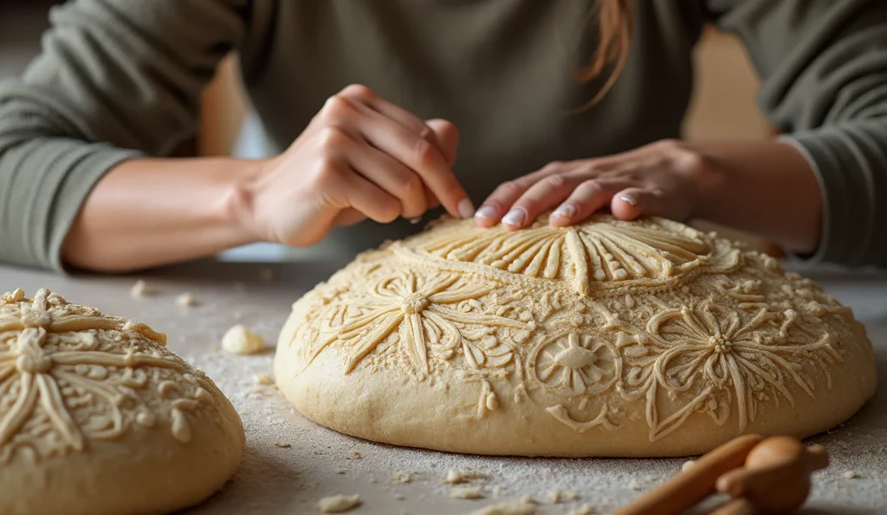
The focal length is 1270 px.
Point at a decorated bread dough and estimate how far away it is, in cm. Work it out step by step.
Pixel: (572, 343)
Endpoints: (280, 339), (870, 348)
Size in pixels = √((870 - 280)² + (348 - 339)²) = 590 px
Actual size ≈ 32.0 cm
Distance from the camera = focal length · actual size / size in pixels = 1270 · 32.0 / 590 = 68.9 cm
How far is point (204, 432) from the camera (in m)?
0.61
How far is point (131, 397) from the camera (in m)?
0.60
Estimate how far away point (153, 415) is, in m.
0.60
